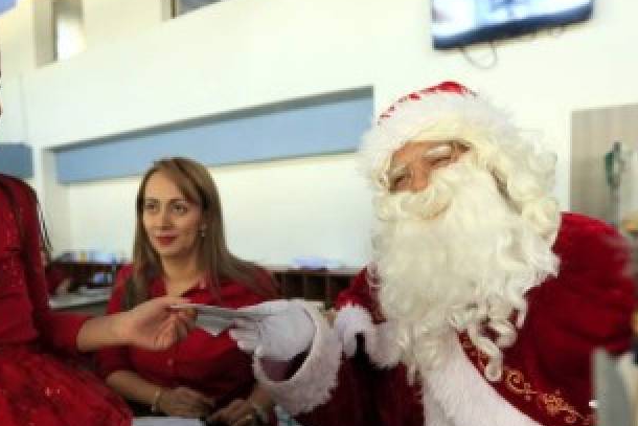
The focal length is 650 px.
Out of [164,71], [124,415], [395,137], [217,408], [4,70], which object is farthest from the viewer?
[4,70]

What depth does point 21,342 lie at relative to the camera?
90 centimetres

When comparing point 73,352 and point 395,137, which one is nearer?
point 73,352

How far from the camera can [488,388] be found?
123cm

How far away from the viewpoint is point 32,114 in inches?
267

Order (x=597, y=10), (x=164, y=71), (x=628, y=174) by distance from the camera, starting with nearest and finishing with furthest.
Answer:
1. (x=628, y=174)
2. (x=597, y=10)
3. (x=164, y=71)

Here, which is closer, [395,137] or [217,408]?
[395,137]

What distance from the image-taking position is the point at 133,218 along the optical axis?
629 cm

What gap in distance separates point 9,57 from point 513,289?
7159 mm

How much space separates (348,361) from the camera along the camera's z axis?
4.72 ft

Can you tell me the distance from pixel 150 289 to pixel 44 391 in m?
1.28

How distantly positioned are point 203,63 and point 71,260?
8.66ft

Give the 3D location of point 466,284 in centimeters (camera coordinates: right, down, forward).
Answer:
(27, 14, 127)

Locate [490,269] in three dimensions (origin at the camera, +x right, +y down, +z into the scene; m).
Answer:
(0.31, 0.11, 1.26)

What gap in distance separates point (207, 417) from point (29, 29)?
6.14 m

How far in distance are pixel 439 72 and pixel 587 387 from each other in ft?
9.53

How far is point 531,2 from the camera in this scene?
138 inches

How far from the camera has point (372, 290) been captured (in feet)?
4.96

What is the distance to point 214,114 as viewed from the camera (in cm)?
515

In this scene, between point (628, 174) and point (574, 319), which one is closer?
point (628, 174)

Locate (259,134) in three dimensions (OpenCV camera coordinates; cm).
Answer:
(-46, -59, 502)

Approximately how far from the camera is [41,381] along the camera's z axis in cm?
84

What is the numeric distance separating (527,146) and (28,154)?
6.50 meters
